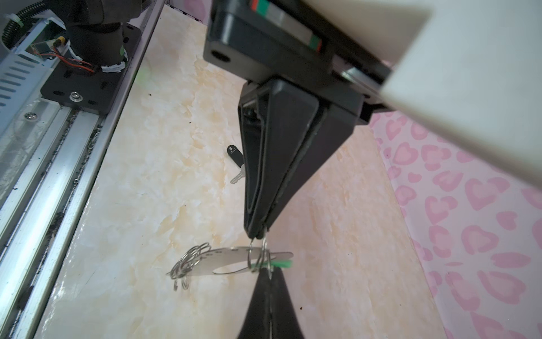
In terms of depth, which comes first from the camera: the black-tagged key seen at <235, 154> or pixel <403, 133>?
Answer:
The black-tagged key seen at <235, 154>
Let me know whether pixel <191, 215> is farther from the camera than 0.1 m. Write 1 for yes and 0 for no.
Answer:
1
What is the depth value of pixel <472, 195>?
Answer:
46.6 cm
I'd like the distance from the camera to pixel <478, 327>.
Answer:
41.9 cm
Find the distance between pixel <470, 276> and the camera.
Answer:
44.3 cm
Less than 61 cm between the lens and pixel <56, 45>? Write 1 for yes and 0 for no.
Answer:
1
